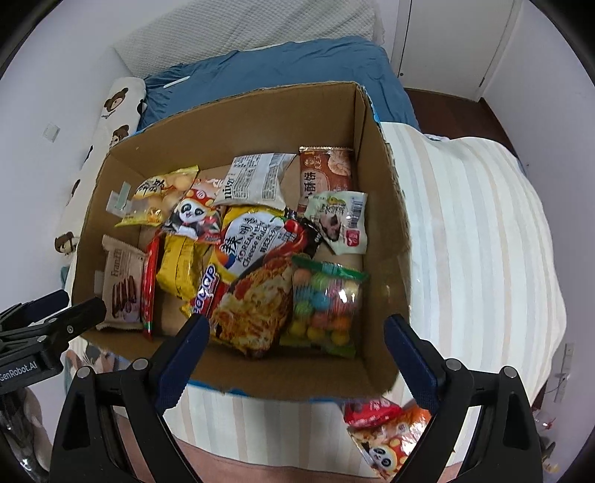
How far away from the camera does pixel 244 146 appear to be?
0.272 meters

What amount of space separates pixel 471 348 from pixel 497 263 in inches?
4.38

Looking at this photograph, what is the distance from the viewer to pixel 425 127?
1.117 meters

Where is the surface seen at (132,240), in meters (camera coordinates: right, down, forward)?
(-0.267, -0.019, 0.295)

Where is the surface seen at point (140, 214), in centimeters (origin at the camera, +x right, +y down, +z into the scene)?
(-20.8, -5.0, 24.3)

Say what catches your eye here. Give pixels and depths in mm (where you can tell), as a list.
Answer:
- red crown packet [148,286]: 265 mm
- panda snack packet [386,446]
- cardboard box [375,156]: 181 mm

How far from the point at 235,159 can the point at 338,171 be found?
141 mm

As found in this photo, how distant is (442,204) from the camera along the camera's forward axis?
23.8 centimetres

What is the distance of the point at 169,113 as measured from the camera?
89.1 centimetres

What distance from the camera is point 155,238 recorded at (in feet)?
0.909

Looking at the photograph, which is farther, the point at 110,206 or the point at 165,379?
the point at 110,206

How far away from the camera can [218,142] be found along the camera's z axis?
26.0 cm

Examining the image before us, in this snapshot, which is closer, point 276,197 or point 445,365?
point 445,365

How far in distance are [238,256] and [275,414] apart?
0.646ft

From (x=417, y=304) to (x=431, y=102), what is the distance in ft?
5.415

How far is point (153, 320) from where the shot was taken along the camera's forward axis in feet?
0.909

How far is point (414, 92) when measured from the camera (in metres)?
1.181
